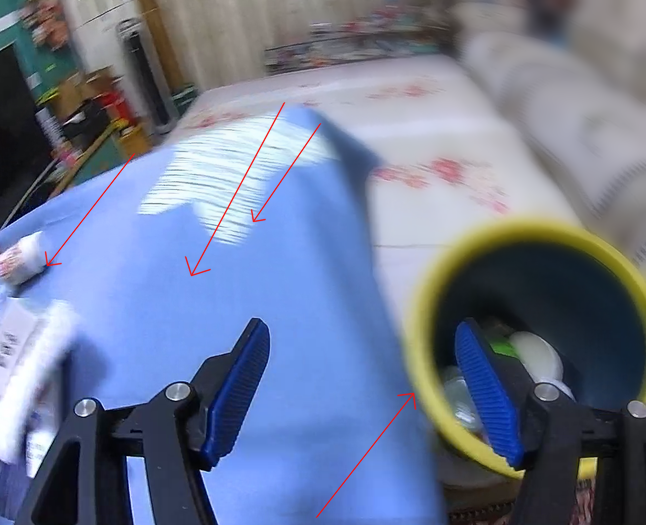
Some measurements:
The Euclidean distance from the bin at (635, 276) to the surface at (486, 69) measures 1.499m.
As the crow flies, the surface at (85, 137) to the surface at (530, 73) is 2.378m.
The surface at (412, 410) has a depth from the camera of 0.199m.
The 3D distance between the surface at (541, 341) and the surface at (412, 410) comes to 0.268m.
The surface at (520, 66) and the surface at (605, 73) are 0.533m apart.
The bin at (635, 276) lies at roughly 0.211m from the camera.
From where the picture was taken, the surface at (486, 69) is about 1.280m away.
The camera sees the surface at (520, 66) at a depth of 1.051m.
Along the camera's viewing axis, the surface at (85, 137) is 1.609m out.
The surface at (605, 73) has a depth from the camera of 0.993m.
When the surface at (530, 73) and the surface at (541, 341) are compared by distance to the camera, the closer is the surface at (541, 341).
